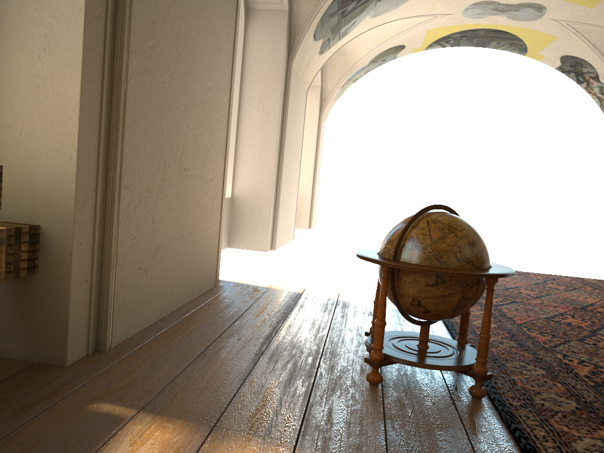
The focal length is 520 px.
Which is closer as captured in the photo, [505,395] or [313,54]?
[505,395]

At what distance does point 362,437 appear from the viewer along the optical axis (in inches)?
125

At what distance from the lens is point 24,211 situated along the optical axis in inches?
151

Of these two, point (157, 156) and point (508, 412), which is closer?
point (508, 412)

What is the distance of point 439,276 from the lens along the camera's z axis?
3896mm

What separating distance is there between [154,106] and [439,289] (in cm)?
296

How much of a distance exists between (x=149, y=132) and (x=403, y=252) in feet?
8.13

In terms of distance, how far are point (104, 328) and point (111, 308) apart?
170mm

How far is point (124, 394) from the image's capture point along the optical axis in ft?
11.4

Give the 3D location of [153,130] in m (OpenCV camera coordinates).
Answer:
(-1.35, -0.97, 4.77)

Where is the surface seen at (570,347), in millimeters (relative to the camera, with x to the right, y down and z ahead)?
(2925, 1199, 5693)

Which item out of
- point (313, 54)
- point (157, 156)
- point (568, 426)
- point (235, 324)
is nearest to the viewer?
point (568, 426)

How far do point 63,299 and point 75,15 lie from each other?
2026mm

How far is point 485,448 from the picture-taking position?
318cm

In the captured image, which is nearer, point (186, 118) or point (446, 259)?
point (446, 259)

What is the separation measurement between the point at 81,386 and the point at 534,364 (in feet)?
12.9

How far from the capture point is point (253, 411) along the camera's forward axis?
11.2 feet

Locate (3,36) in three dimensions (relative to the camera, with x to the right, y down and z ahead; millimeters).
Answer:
(-2134, -1434, 3736)

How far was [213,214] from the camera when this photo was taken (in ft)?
22.8

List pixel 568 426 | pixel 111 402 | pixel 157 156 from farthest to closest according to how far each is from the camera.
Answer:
1. pixel 157 156
2. pixel 568 426
3. pixel 111 402

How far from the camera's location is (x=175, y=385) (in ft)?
12.2

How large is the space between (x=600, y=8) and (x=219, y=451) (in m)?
16.2

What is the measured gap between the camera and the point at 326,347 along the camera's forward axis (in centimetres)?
494
